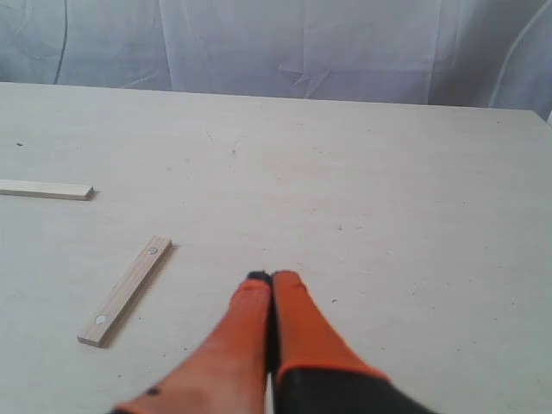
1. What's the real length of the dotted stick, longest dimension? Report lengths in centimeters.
11.3 cm
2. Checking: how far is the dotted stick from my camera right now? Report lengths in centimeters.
34.2 cm
